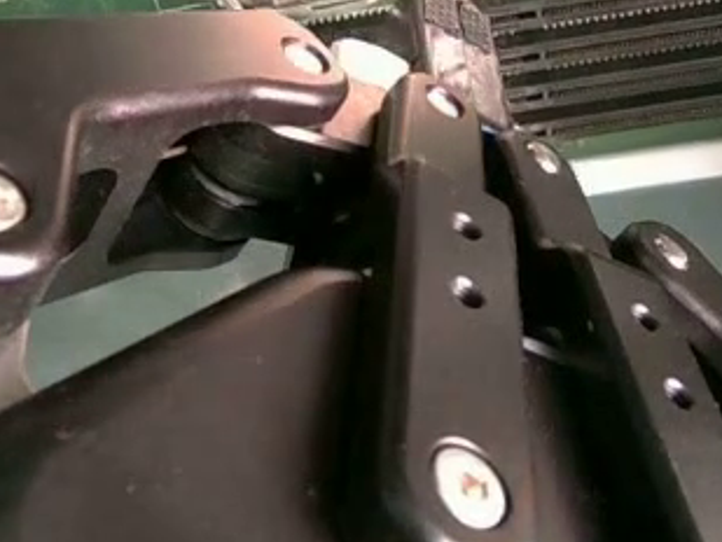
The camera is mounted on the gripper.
Which is closer: the point at x=454, y=442, the point at x=258, y=188?
Answer: point at x=454, y=442
I'd like the distance from the camera to the point at x=508, y=146. (Unit: m) Roughly is fine. Digits only.
Answer: 0.13
camera to the point at x=160, y=31 distance pls
(Unit: m) Roughly is fine. Digits only.
Answer: 0.10
Give me the depth of the point at x=216, y=346. (Unit: m) Roughly is fine. Digits only.
Answer: 0.08
How far away from the viewer does the point at x=216, y=475 sit (m)? Roughly is fine. Digits only.
Answer: 0.07
Give me the range from the camera to the point at x=251, y=136. (Unit: m) Roughly is fine. Digits only.
Answer: 0.11
Can you estimate how far the point at x=216, y=346 is from the point at x=508, y=146 (m)? Roughly is fine. Digits only.
Answer: 0.07
